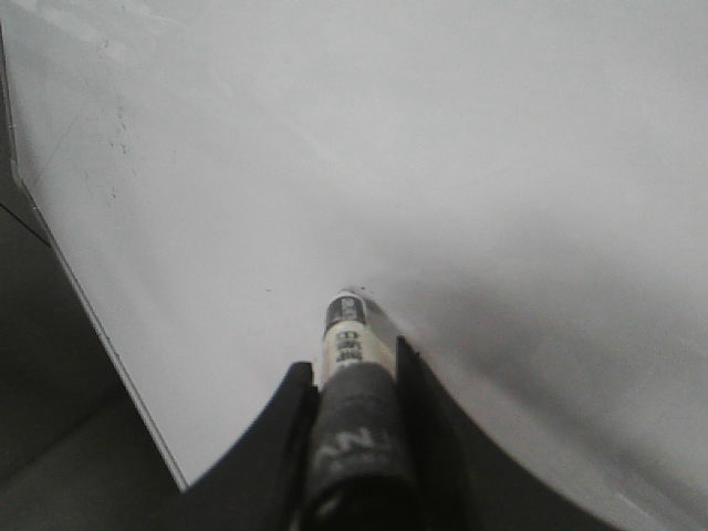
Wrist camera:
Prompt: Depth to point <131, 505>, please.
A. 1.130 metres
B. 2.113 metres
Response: A. 1.130 metres

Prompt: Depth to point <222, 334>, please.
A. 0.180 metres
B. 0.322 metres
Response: B. 0.322 metres

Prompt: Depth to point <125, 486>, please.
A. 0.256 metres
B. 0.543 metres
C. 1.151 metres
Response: C. 1.151 metres

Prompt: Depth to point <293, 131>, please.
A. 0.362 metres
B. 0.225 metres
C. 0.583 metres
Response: B. 0.225 metres

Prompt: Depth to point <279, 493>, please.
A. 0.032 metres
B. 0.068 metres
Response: B. 0.068 metres

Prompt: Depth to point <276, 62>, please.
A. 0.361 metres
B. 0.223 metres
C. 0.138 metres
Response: B. 0.223 metres

